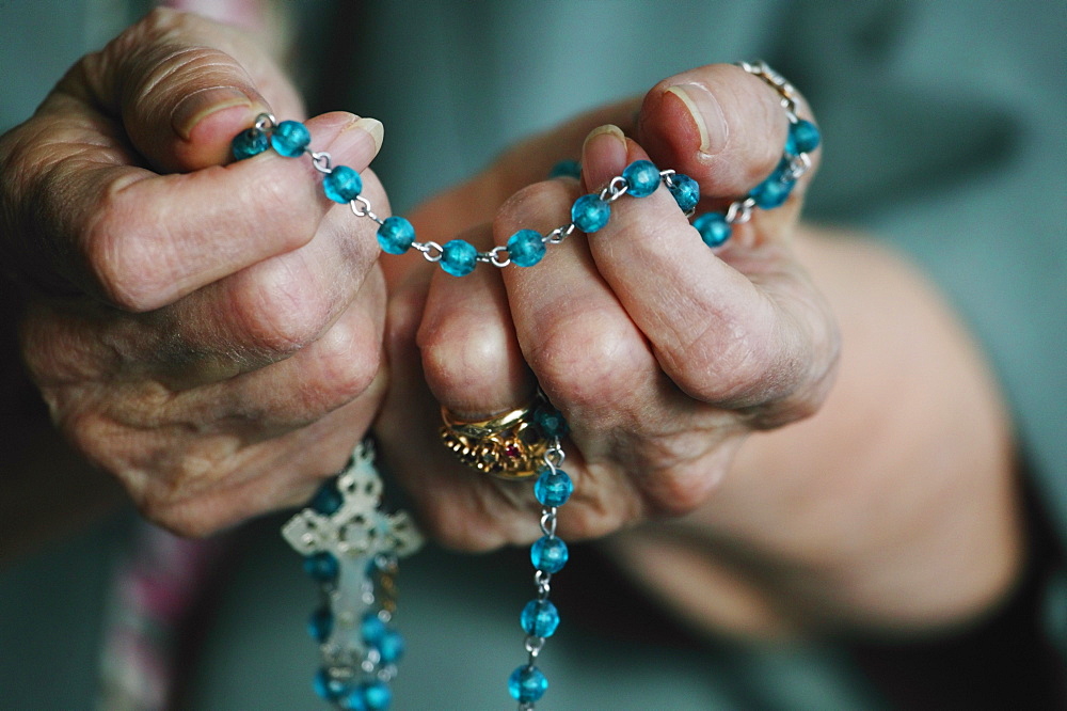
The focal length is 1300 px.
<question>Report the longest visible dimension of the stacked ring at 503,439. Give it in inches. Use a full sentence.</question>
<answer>Taking its longest dimension, the stacked ring at 503,439 measures about 0.8in.</answer>
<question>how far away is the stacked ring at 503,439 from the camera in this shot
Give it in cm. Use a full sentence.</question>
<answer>The camera is separated from the stacked ring at 503,439 by 22.2cm.</answer>
